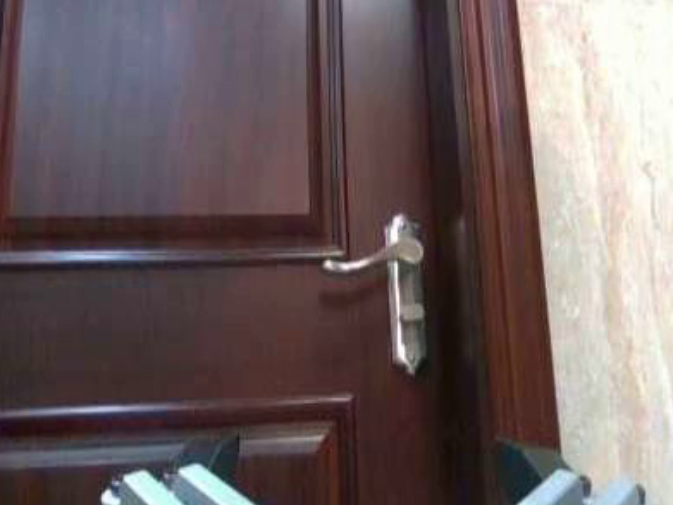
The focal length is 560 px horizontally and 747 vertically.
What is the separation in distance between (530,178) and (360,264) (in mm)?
202

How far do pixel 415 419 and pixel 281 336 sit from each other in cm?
16.9

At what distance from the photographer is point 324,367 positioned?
643mm

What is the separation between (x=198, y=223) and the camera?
665 millimetres

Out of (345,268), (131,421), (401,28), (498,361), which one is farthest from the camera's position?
(401,28)

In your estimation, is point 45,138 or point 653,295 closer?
point 653,295

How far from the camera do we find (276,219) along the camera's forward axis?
0.68 metres

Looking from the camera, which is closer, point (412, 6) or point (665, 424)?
point (665, 424)

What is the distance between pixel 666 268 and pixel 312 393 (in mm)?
403

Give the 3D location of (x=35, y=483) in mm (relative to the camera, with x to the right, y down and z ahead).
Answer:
(-317, 182, 589)

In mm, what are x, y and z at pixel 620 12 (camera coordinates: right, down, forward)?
(341, -215, 670)

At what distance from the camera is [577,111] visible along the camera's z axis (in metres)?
0.64

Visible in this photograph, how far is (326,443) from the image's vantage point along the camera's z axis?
24.70 inches

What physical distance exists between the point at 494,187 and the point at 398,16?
25.2 cm

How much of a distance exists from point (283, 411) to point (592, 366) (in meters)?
0.33

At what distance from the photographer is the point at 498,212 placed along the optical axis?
1.928 ft

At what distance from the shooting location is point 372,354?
65.2 centimetres

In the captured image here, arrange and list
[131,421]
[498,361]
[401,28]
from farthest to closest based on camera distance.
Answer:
[401,28] → [131,421] → [498,361]

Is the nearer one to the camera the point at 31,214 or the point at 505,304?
the point at 505,304

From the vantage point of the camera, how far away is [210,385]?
62.6cm

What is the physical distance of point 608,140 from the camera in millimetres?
632

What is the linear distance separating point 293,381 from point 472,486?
211 mm

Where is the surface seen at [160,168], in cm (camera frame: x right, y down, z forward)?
(-20.9, -7.7, 67.4)
